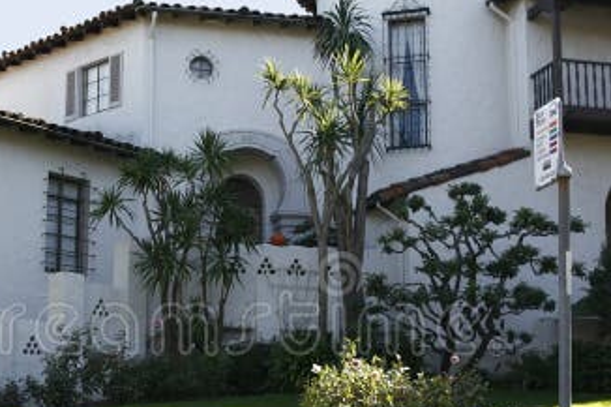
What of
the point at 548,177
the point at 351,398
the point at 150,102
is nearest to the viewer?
the point at 548,177

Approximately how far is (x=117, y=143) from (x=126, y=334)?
3.80 m

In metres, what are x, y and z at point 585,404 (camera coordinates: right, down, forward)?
(4.37, 3.17, 14.48)

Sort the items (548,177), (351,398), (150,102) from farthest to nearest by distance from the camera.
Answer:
(150,102) → (351,398) → (548,177)

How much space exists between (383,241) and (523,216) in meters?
2.39

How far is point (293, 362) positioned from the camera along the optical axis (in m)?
15.7

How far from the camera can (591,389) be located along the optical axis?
16.1 metres

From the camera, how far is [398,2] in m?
20.5

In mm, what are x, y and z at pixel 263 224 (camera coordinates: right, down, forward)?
(-965, 476, 20362)

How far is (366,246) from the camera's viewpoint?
18875 millimetres

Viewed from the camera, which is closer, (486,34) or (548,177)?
(548,177)

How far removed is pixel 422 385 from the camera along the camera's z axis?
25.8 feet

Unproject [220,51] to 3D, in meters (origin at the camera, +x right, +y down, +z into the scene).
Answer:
(-1.91, -3.29, 20.34)

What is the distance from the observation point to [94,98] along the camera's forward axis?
68.2 ft

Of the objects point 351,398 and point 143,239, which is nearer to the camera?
point 351,398

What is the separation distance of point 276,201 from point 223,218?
11.8 ft

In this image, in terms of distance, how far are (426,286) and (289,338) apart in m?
2.73

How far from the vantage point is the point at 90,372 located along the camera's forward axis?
565 inches

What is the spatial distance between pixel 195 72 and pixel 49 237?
534 centimetres

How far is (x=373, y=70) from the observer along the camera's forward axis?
62.2 feet

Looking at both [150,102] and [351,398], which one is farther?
[150,102]

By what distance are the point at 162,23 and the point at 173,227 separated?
531 cm

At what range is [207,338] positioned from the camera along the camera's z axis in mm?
16405
